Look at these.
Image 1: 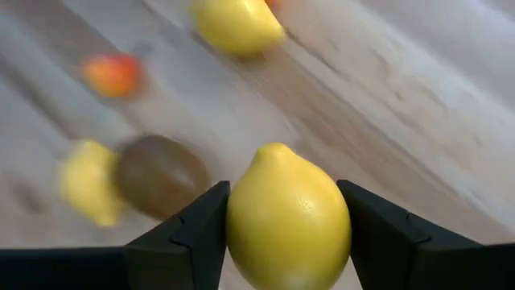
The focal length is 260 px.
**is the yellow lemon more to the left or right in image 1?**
left

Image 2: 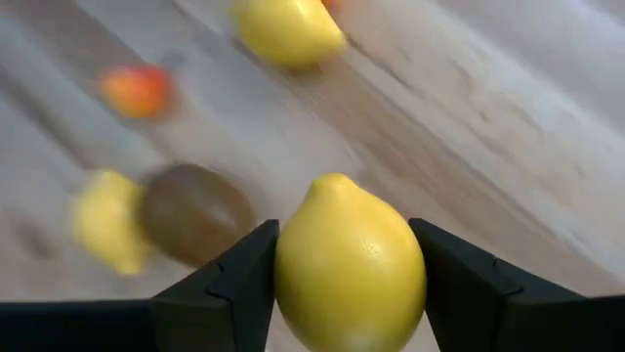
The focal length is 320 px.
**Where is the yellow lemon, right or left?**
left

